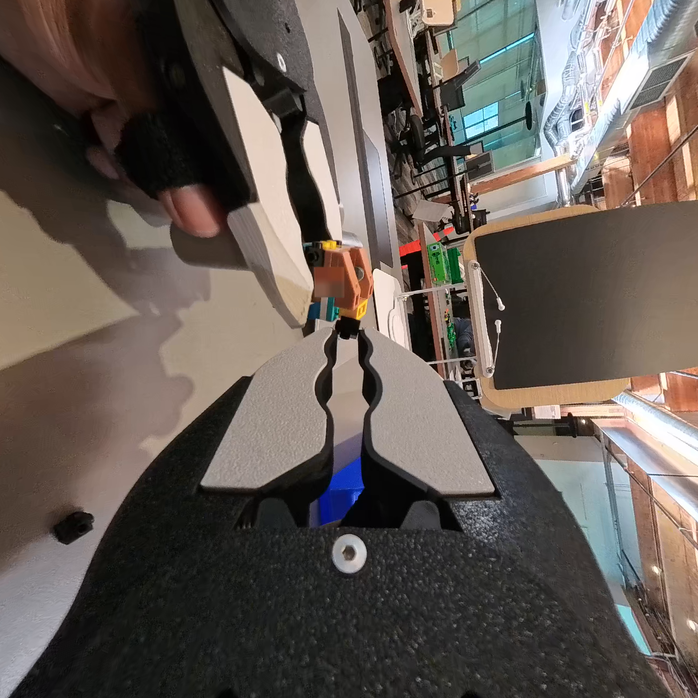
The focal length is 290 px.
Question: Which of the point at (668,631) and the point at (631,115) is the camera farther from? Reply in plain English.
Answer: The point at (668,631) sits farther back.

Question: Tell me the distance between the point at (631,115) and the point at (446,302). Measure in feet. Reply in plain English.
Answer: It comes to 13.0 feet.

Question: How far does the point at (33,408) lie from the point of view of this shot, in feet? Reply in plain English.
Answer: Estimated at 0.4 feet.

